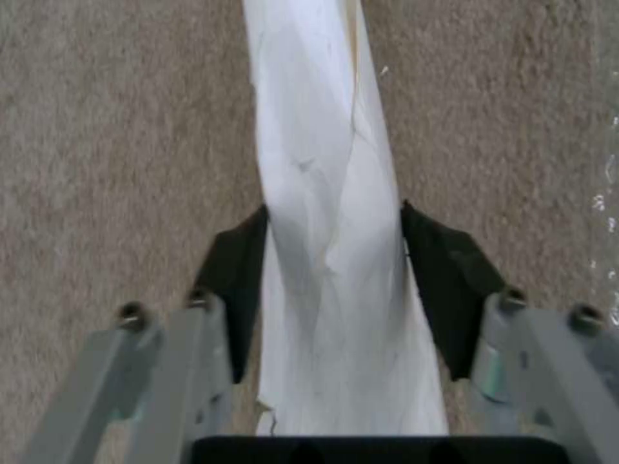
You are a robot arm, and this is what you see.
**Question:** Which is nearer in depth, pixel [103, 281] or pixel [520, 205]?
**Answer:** Pixel [520, 205].

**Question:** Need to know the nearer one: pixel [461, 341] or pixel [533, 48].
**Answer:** Pixel [461, 341].

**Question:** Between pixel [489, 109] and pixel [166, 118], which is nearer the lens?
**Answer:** Pixel [489, 109].

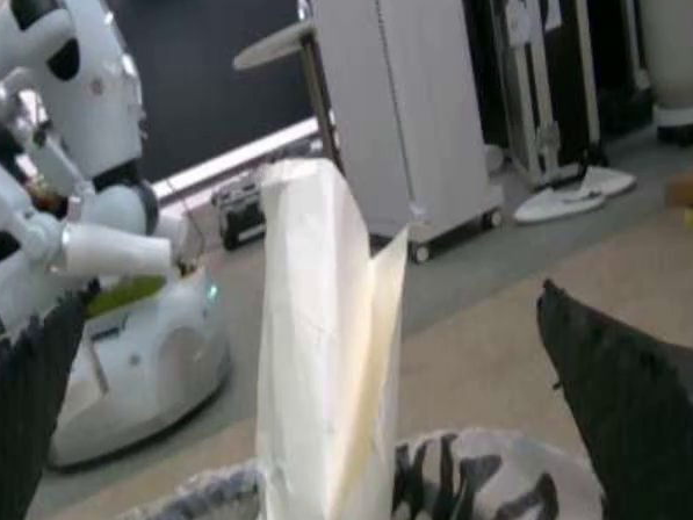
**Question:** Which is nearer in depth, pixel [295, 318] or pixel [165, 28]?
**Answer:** Pixel [295, 318].

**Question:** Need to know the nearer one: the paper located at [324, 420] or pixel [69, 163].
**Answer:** The paper located at [324, 420].

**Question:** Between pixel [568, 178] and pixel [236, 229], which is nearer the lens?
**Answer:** Pixel [568, 178].

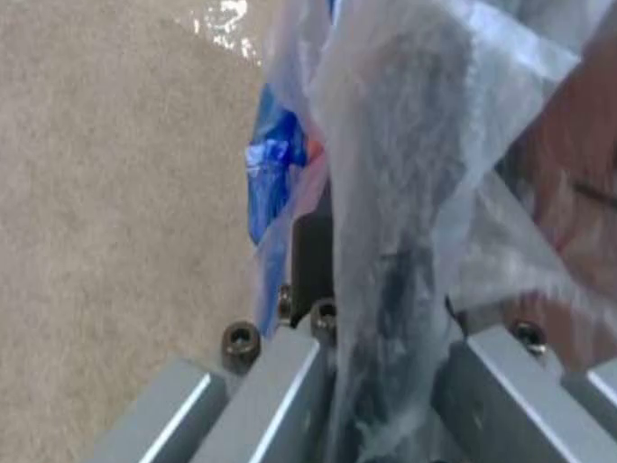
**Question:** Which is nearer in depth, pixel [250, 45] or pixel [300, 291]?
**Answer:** Pixel [300, 291].

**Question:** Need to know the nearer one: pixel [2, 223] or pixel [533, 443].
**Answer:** Pixel [533, 443].

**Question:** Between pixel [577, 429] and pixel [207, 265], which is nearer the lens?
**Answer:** Pixel [577, 429].

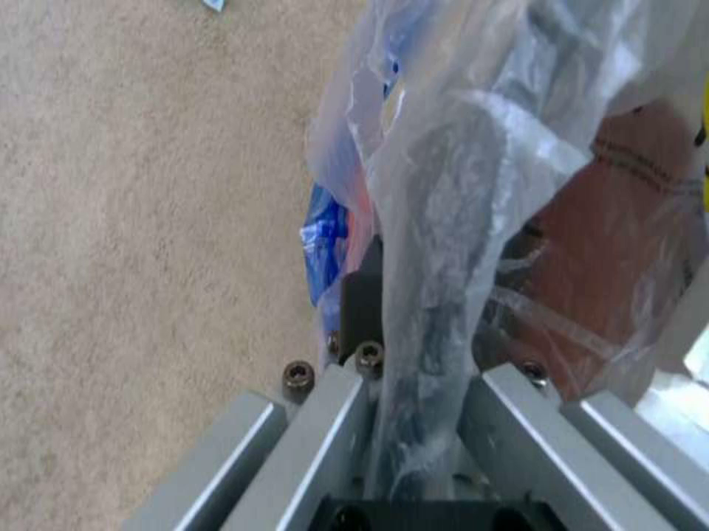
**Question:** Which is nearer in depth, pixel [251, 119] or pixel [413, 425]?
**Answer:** Pixel [413, 425].

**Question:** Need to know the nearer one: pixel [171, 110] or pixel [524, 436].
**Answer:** Pixel [524, 436].

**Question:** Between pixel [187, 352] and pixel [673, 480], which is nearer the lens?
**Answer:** Pixel [673, 480].

